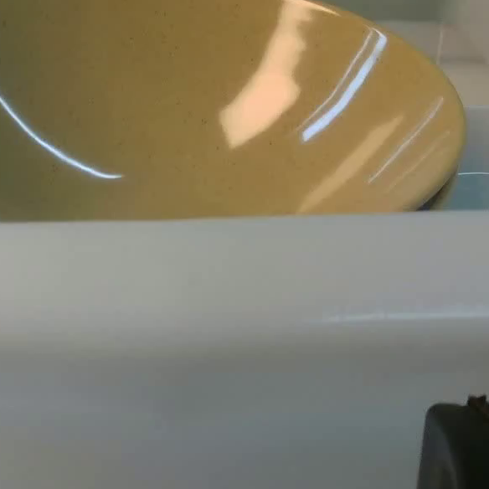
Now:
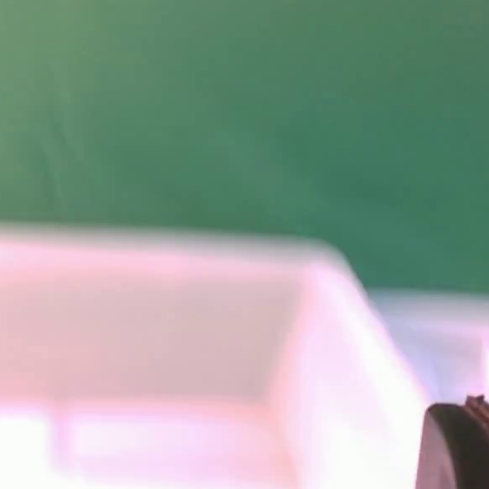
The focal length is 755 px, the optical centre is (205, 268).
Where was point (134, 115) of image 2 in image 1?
out of view
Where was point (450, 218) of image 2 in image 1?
out of view
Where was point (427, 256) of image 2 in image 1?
out of view
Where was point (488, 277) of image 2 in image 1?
out of view
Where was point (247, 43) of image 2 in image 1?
out of view
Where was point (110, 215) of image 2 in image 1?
out of view
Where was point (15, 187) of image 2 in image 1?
out of view
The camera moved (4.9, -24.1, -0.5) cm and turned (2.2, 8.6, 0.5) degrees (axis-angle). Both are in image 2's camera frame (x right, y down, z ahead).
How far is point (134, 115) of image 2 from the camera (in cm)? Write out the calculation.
Match in image 1: out of view, so can't triangulate
Depth by eye ≈ 51.4 cm
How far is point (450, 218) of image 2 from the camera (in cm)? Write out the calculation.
Match in image 1: out of view, so can't triangulate
Depth by eye ≈ 56.8 cm
